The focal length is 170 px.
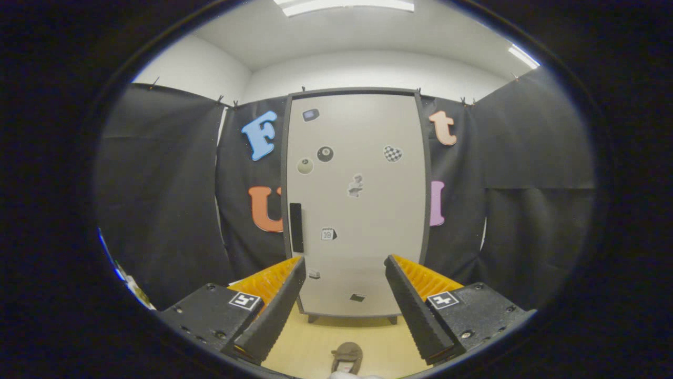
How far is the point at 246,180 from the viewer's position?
0.99 metres

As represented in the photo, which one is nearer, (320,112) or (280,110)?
(320,112)

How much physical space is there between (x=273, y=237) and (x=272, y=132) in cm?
77.7

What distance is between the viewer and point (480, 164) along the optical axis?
2.594ft

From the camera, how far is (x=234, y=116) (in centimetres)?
100.6

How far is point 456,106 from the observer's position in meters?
0.88

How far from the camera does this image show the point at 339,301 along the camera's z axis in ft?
1.60

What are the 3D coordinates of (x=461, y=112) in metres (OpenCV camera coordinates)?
(0.874, -0.657, 0.859)

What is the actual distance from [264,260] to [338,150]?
37.55 inches

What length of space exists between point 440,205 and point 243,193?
4.181 feet

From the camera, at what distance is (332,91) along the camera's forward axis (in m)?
0.47

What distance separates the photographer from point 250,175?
0.99 metres

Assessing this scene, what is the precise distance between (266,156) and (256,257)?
2.547 ft

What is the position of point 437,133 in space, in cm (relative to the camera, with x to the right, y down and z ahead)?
(63.1, -42.9, 92.0)

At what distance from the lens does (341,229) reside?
0.48 meters

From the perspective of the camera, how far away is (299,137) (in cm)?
49.6

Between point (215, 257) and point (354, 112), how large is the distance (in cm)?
128.7

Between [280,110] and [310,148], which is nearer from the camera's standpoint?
[310,148]

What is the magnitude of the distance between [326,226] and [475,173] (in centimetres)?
101.5

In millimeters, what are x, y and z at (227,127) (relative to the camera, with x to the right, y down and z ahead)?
(-864, -550, 975)

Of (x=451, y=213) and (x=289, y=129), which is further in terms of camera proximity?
(x=451, y=213)
